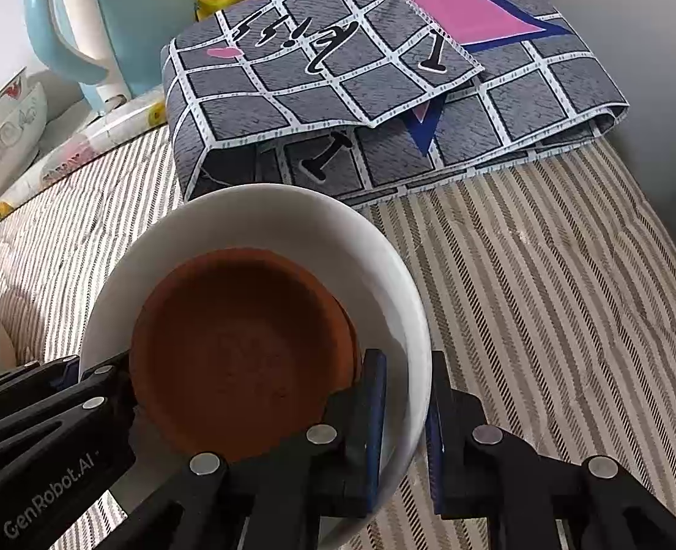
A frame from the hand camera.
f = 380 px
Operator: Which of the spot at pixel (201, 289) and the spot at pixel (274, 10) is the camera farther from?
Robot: the spot at pixel (274, 10)
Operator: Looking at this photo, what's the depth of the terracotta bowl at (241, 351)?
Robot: 12.4 cm
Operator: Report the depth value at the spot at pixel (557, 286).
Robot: 15.0 cm
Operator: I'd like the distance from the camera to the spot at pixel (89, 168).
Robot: 28.1 cm
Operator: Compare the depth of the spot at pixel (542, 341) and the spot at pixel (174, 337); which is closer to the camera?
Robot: the spot at pixel (174, 337)
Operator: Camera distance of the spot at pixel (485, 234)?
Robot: 17.2 cm
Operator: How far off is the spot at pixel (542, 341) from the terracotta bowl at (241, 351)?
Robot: 12.0 cm
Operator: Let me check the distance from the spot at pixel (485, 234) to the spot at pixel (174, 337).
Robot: 14.4 cm
